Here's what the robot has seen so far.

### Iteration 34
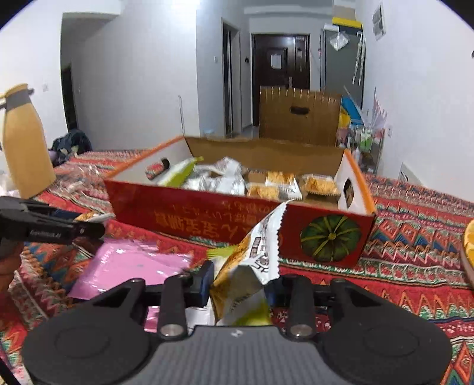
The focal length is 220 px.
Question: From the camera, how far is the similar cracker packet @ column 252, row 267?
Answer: The camera is separated from the similar cracker packet @ column 252, row 267 by 9.6 cm.

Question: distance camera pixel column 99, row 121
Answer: The depth of pixel column 99, row 121 is 307.8 cm.


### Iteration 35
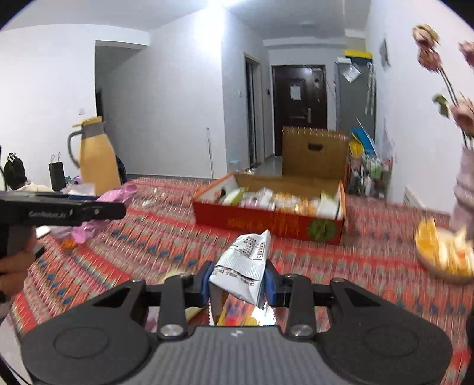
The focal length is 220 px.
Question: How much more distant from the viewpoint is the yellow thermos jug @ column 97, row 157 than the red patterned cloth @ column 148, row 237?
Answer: Along the optical axis, the yellow thermos jug @ column 97, row 157 is offset behind the red patterned cloth @ column 148, row 237 by 11.6 cm.

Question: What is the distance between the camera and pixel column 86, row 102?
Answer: The range from the camera to pixel column 86, row 102 is 210.6 cm.

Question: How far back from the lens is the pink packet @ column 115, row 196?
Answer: As far as I can tell, the pink packet @ column 115, row 196 is 22.3 cm from the camera.

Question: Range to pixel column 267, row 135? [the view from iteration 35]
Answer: Pixel column 267, row 135 lies at roughly 450.2 cm from the camera.

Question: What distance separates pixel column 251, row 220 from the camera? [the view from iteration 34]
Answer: Pixel column 251, row 220 is at a depth of 21.7 cm.

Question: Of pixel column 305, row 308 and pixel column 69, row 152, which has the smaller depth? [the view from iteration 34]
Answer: Of the two, pixel column 305, row 308 and pixel column 69, row 152, the one nearest the camera is pixel column 305, row 308.

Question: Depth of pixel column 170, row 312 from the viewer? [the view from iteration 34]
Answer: In camera coordinates, pixel column 170, row 312 has a depth of 6.5 cm.

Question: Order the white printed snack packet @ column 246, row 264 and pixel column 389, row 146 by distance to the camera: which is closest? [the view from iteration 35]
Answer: Of pixel column 389, row 146 and the white printed snack packet @ column 246, row 264, the one nearer the lens is the white printed snack packet @ column 246, row 264.

